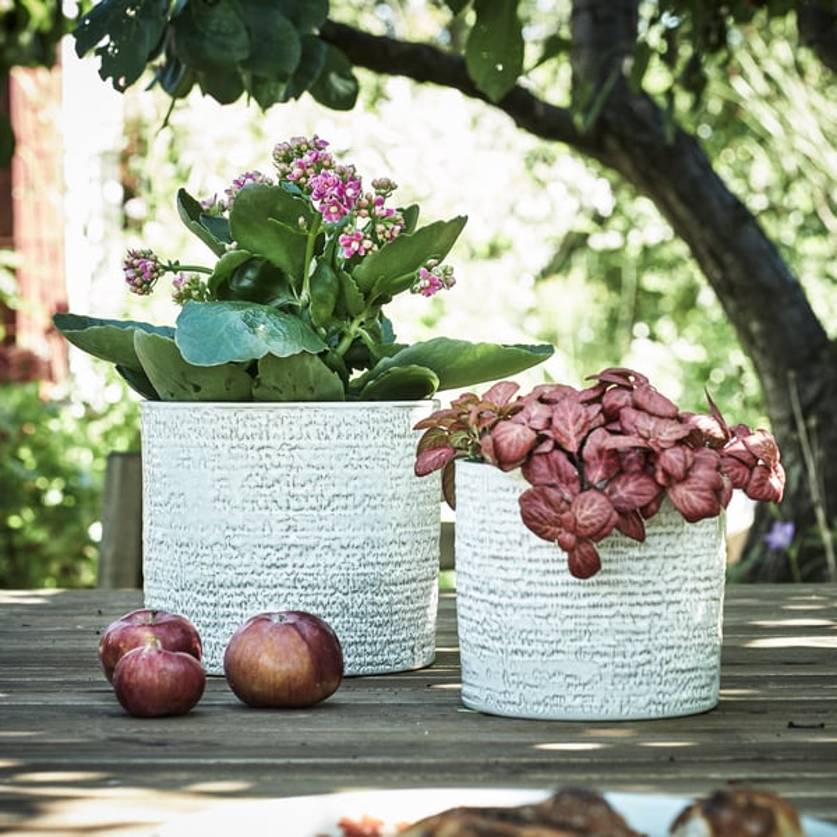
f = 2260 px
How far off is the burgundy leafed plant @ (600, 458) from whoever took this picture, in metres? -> around 1.26 m
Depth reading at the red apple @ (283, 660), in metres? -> around 1.31 m
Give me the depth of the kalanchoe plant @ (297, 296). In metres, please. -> around 1.46 m
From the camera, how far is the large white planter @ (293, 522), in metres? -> around 1.43 m
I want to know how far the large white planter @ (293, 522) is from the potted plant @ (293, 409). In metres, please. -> around 0.07 m
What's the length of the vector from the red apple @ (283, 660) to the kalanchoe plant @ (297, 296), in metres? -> around 0.27 m
